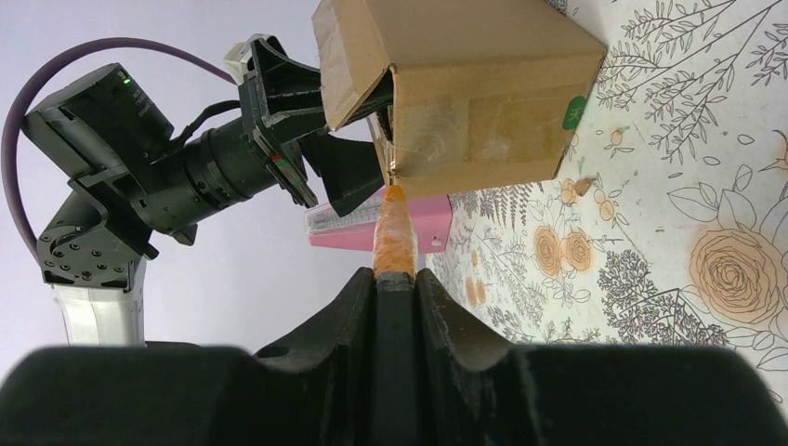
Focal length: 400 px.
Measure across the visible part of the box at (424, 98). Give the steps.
True span: about 15.5 cm
Edge pixels: (322, 98), (584, 98)
Span in pixels = 584 - 322 = 262 px
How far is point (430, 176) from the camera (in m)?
0.255
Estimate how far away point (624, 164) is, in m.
0.213
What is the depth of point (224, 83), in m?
0.822
